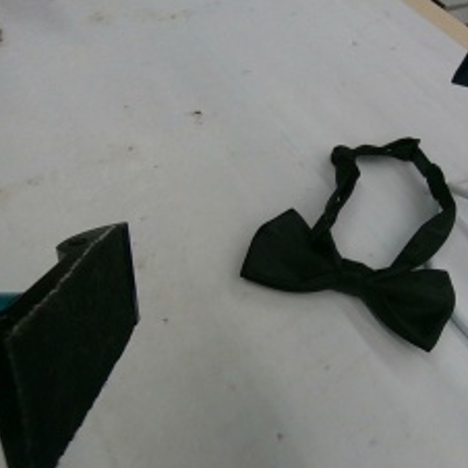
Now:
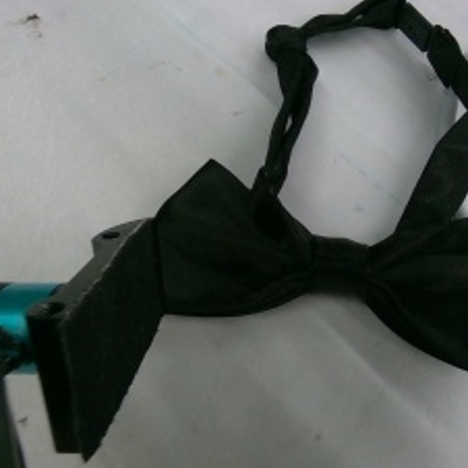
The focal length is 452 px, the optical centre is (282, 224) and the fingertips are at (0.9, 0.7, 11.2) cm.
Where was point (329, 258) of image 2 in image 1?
[351, 269]
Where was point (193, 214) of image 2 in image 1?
[278, 233]
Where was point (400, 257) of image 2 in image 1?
[390, 278]
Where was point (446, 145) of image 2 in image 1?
[426, 228]
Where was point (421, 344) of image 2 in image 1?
[395, 328]
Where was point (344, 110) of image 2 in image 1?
[372, 201]
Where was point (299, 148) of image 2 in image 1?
[341, 215]
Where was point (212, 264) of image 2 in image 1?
[284, 260]
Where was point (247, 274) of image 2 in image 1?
[302, 270]
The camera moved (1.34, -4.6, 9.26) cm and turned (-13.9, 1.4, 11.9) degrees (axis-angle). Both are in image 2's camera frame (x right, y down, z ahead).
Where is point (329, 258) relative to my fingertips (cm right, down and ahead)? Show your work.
Match in image 1: (351, 269)
Lens distortion: small
With the camera's turn undone = (351, 269) rotated by (13.9, -1.4, -11.9) degrees = (337, 145)
Parallax in y = 145 − 258 = -113 px
Pixels from centre = 145 − 224 = -79 px
Depth = (focal length × move down − pixels from centre × move ahead) ÷ parallax = (452 × (-4.6) − (-79) × 9.26) ÷ (-113) = (-2079.2 − (-731.54)) ÷ (-113) = -1347.66 ÷ (-113) = 11.9 cm
Right of the camera = (x − centre x) × depth ÷ focal length = (329 − 282) × 11.9 ÷ 452 = 1.2 cm
Down from the camera = (y − centre y) × depth ÷ focal length = (258 − 224) × 11.9 ÷ 452 = 0.9 cm
Offset = (right, down, depth) − fingertips = (1.2, 0.9, 11.9) − (0.9, 0.7, 11.2) = (0.3, 0.2, 0.7) cm
Between the fingers? maybe
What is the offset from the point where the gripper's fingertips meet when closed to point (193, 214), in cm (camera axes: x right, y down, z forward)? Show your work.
Match in image 1: (278, 233)
Lens distortion: small
With the camera's turn undone = (278, 233) rotated by (13.9, -1.4, -11.9) degrees = (257, 124)
Parallax in y = 124 − 214 = -90 px
Pixels from centre = 124 − 224 = -100 px
Depth = (focal length × move down − pixels from centre × move ahead) ÷ parallax = (452 × (-4.6) − (-100) × 9.26) ÷ (-90) = (-2079.2 − (-926)) ÷ (-90) = -1153.2 ÷ (-90) = 12.8 cm
Right of the camera = (x − centre x) × depth ÷ focal length = (193 − 282) × 12.8 ÷ 452 = -2.5 cm
Down from the camera = (y − centre y) × depth ÷ focal length = (214 − 224) × 12.8 ÷ 452 = -0.3 cm
Offset = (right, down, depth) − fingertips = (-2.5, -0.3, 12.8) − (0.9, 0.7, 11.2) = (-3.4, -1.0, 1.6) cm
Between the fingers? no
